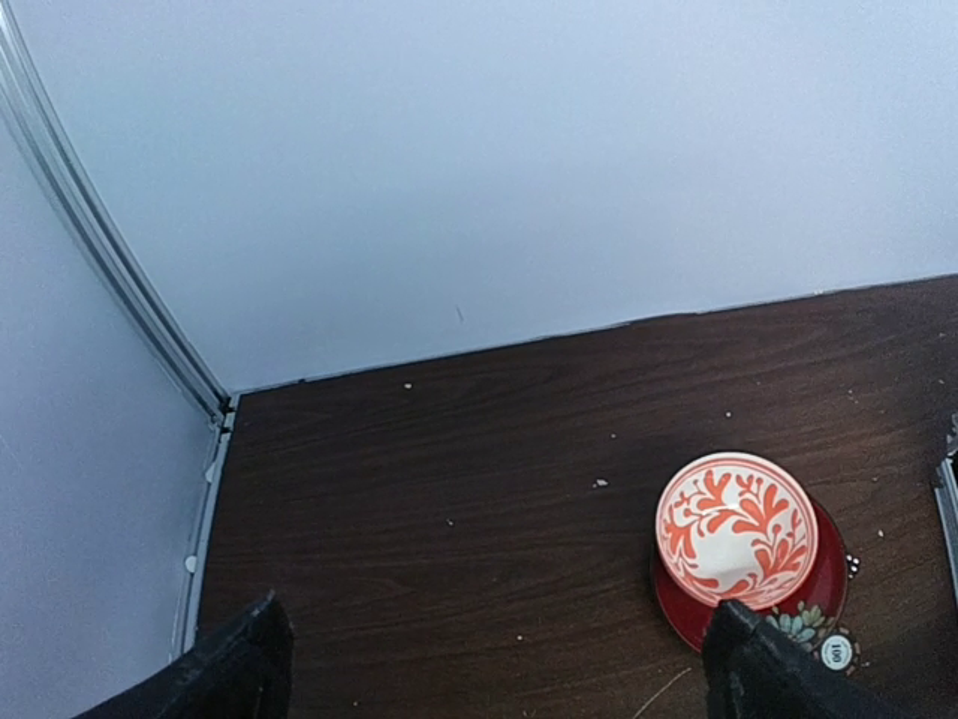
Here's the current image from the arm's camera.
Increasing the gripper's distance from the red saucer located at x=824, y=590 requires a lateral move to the left.
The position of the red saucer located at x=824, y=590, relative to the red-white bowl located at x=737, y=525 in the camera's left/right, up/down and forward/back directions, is 2.5 inches right, 1.9 inches down and 1.6 inches back.
